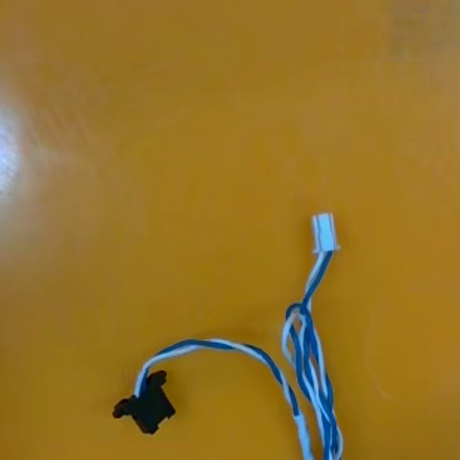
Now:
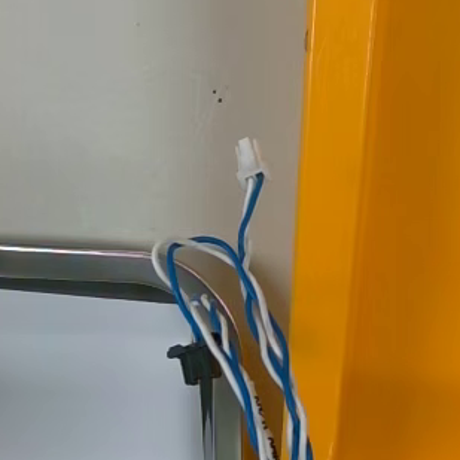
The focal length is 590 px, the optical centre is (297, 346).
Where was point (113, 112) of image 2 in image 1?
out of view
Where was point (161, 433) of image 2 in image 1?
out of view
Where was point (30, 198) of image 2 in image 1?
out of view
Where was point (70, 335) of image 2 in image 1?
out of view
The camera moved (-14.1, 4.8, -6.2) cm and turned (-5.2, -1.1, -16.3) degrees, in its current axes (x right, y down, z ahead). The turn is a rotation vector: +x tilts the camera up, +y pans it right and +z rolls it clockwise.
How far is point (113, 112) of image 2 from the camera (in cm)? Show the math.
Same point in image 1: out of view, so can't triangulate
Estimated depth ≈ 21.4 cm
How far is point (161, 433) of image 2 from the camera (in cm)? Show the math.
Same point in image 1: out of view, so can't triangulate
Estimated depth ≈ 25.9 cm
